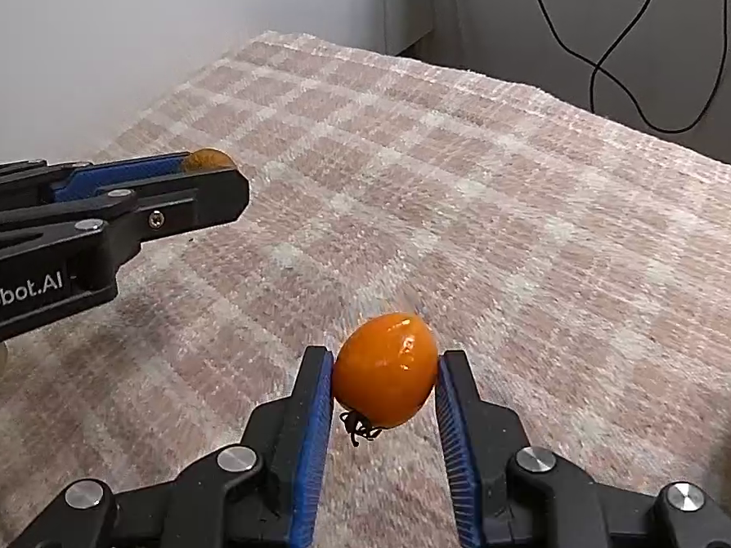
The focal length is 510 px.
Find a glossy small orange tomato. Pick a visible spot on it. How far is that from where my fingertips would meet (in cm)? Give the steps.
Where the fingertips would meet: pixel (382, 374), depth ~ 12.9 cm
Glossy small orange tomato: pixel (386, 367), depth ~ 11.0 cm
Forward = object depth - fingertip depth = 11.0 - 12.9 = -1.9 cm
Right of the fingertips ~ 0.1 cm
Down from the fingertips ~ -0.7 cm
Distance = sqrt(forward**2 + right**2 + down**2) = sqrt((-1.9)**2 + 0.1**2 + (-0.7)**2) = 2.0 cm
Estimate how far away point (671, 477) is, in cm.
13.1
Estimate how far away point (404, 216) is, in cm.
23.0
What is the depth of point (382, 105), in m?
0.295
